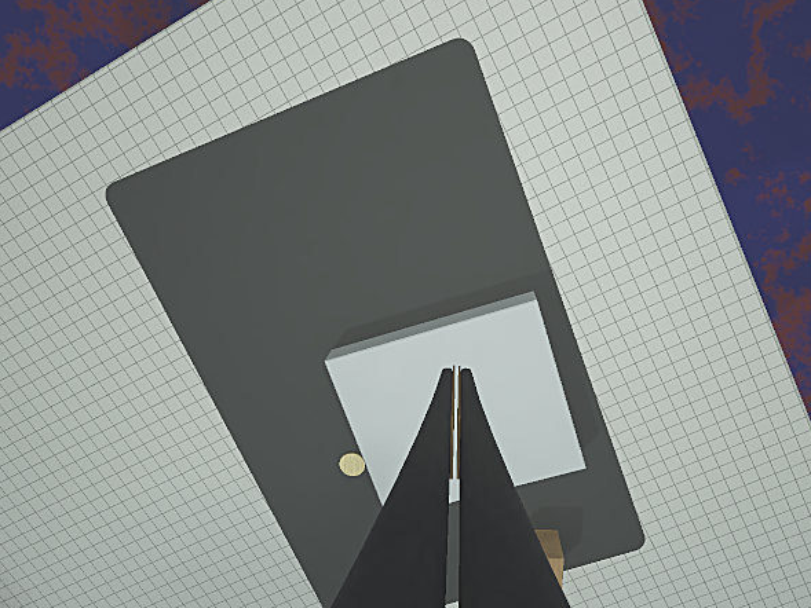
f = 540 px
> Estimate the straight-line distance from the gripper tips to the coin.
The gap from the gripper tips to the coin is around 28.4 centimeters.
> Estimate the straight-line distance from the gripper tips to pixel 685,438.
The gap from the gripper tips to pixel 685,438 is around 30.3 centimeters.
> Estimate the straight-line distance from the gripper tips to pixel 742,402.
The gap from the gripper tips to pixel 742,402 is around 31.2 centimeters.
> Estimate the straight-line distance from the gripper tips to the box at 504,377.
The gap from the gripper tips to the box at 504,377 is around 21.7 centimeters.
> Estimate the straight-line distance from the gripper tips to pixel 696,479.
The gap from the gripper tips to pixel 696,479 is around 32.5 centimeters.
